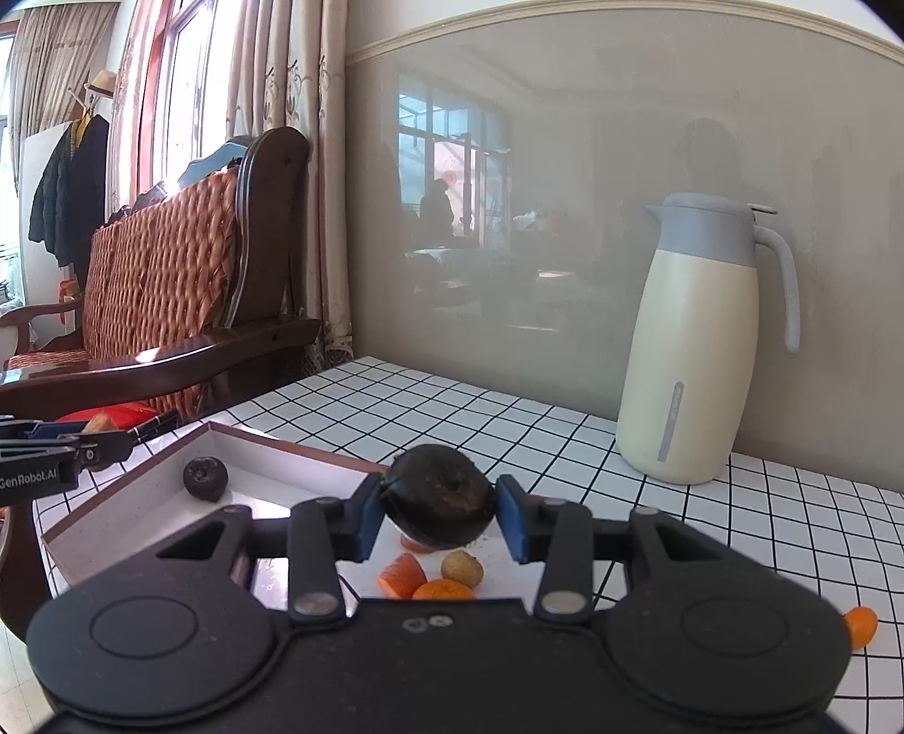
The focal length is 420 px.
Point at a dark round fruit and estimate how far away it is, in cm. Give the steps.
Location: (441, 497)
Endpoints: (398, 527), (476, 466)
Size in pixels = sqrt((476 - 398)^2 + (527 - 466)^2) = 99 px
Actual size: about 3.2 cm
Depth = focal length * actual size / size in pixels = 420 * 3.2 / 99 = 13.6 cm
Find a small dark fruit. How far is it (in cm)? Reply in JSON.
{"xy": [205, 477], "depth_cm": 31.4}
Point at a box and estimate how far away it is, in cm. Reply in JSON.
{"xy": [113, 508], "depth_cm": 25.1}
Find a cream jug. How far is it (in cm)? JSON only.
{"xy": [698, 344], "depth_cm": 31.1}
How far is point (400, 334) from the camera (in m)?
0.681
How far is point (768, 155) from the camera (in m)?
0.306
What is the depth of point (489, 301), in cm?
57.2
